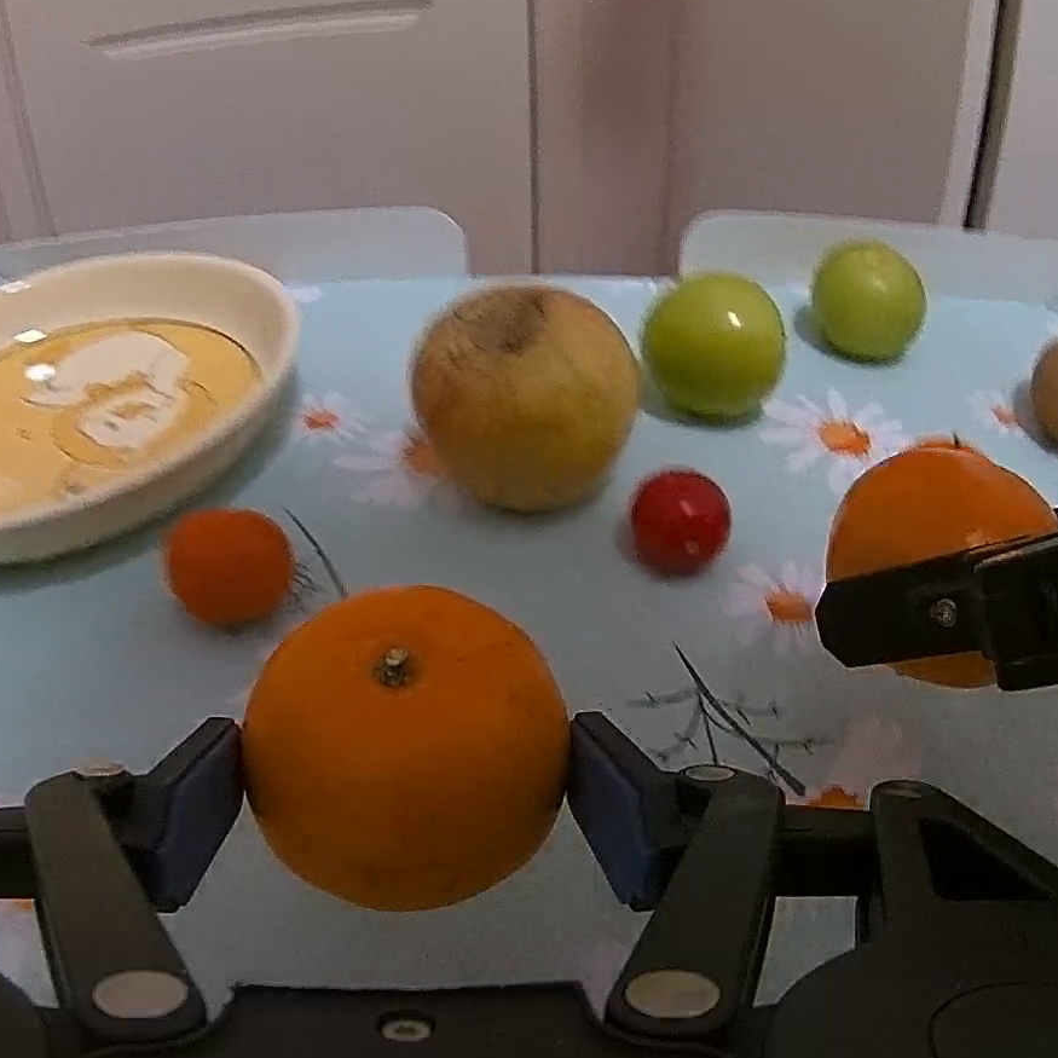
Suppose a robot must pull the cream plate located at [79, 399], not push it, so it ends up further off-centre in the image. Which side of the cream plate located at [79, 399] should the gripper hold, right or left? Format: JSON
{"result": "left"}
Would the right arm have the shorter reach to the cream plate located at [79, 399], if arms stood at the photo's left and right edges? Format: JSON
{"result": "no"}
